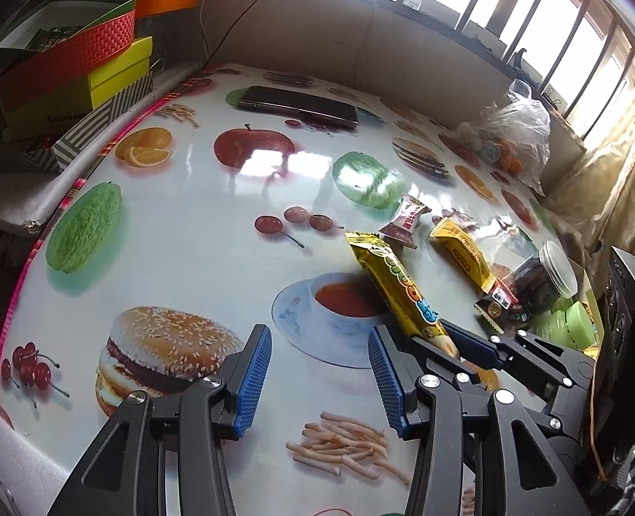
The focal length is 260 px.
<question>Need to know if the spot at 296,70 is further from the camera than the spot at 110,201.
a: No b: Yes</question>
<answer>b</answer>
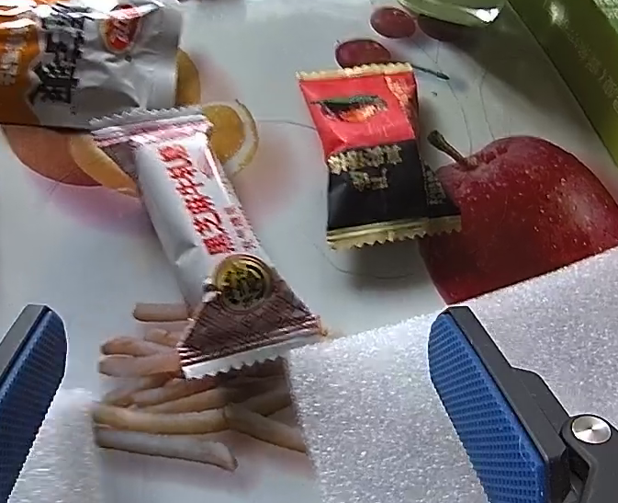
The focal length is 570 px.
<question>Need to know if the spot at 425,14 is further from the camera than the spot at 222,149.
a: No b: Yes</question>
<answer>b</answer>
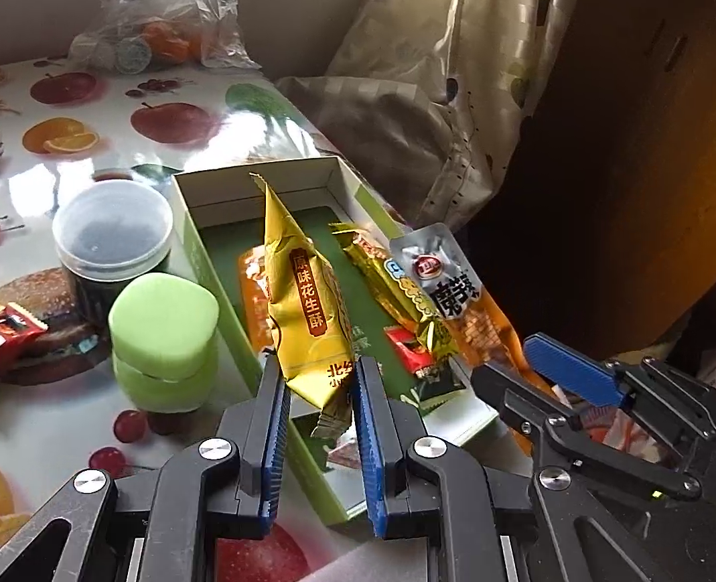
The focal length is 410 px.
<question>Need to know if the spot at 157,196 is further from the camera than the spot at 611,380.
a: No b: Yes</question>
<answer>b</answer>
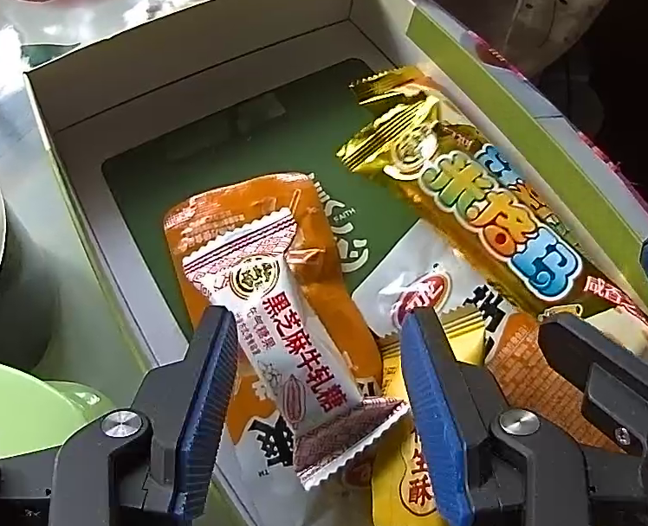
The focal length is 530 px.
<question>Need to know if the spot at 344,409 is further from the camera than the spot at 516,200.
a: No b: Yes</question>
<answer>a</answer>
